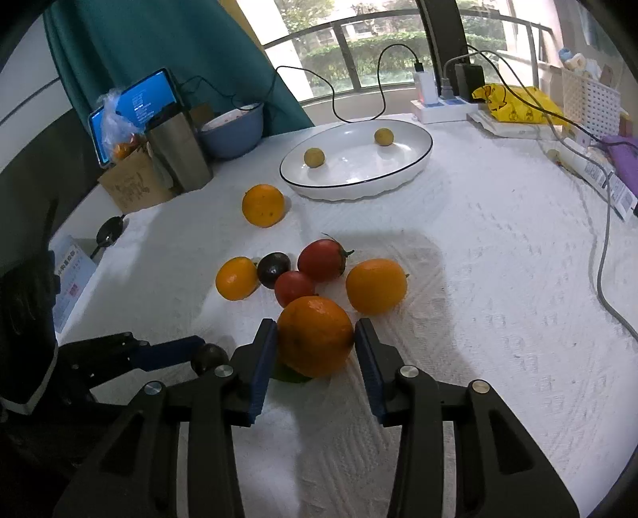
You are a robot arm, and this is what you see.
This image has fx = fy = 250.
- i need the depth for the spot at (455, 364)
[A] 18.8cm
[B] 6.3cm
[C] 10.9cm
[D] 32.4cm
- C
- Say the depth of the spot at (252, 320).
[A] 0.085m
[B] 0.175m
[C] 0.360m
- B
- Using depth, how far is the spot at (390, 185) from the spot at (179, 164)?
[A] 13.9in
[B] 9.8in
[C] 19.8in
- A
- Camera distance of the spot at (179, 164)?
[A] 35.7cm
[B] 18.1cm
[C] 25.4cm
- A
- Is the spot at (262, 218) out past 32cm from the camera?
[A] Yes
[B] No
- B
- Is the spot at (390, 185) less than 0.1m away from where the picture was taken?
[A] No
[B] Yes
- A
